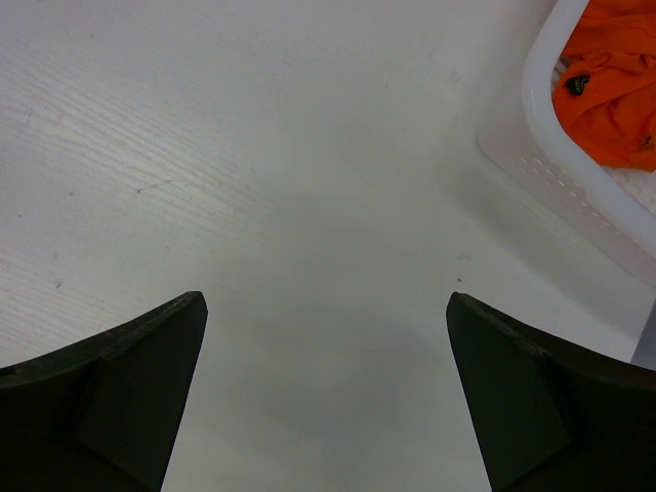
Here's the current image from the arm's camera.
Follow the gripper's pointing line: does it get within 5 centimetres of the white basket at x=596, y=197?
no

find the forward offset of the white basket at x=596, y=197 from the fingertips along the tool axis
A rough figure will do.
6 centimetres or so.

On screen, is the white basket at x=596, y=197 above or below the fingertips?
In the photo, the white basket at x=596, y=197 is above the fingertips.

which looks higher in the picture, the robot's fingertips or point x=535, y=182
In the picture, point x=535, y=182 appears higher than the robot's fingertips.

